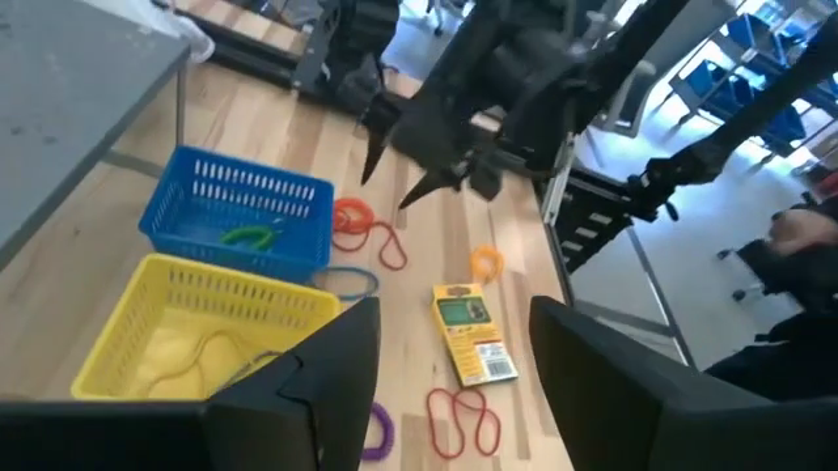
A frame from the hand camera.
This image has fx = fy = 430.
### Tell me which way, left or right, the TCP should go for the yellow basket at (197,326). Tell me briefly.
The yellow basket at (197,326) lies to the gripper's left.

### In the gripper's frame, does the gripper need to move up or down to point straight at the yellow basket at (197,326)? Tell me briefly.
Shift down.

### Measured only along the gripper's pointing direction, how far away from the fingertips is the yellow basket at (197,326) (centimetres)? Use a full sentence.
Counting only the direction the gripper points, the yellow basket at (197,326) is ahead of the jaw tips by 21.0 cm.

